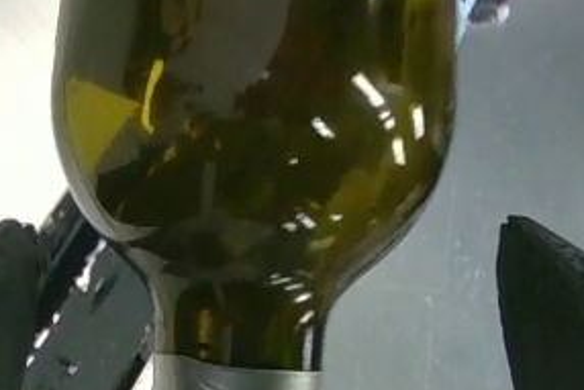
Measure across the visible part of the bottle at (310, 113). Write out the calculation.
Actual span ≈ 6.6 cm
Opposite edges: (53, 108), (451, 117)
Span in the image = sqrt((451 - 53)^2 + (117 - 108)^2) = 398 px
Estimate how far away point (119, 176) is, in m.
0.136
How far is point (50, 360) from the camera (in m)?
0.307
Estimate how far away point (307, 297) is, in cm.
14.1
